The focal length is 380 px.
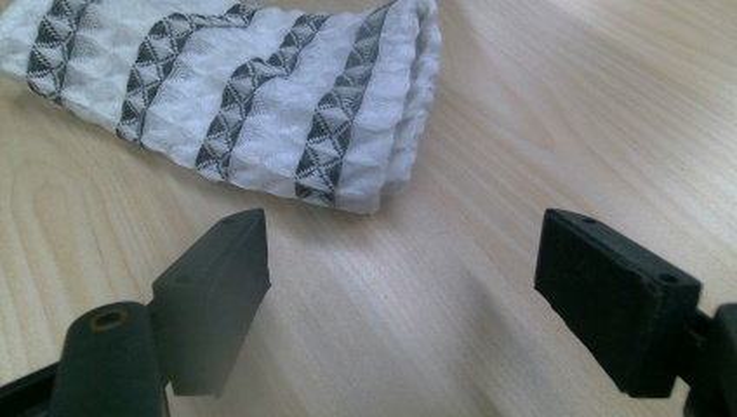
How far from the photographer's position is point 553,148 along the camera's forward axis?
15.3 centimetres

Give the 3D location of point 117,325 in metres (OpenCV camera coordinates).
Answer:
(-0.039, 0.018, 0.058)

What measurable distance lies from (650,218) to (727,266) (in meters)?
0.028

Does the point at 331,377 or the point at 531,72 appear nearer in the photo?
the point at 331,377

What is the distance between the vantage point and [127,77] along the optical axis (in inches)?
5.06

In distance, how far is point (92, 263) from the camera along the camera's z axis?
11.7 centimetres

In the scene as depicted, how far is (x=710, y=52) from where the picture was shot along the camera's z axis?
192mm

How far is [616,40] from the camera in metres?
0.192

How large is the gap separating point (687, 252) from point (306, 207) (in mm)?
136

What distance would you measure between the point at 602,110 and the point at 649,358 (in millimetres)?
138

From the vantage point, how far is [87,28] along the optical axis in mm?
128

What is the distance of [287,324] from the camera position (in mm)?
113

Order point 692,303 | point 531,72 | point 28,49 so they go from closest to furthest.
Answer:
point 692,303
point 28,49
point 531,72

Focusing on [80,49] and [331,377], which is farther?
[80,49]

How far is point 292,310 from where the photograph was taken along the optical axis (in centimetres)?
11.5

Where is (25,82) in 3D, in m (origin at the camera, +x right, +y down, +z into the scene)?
(-0.121, -0.044, 0.132)

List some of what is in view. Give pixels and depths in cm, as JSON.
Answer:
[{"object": "cloth", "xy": [235, 96], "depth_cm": 12.2}]
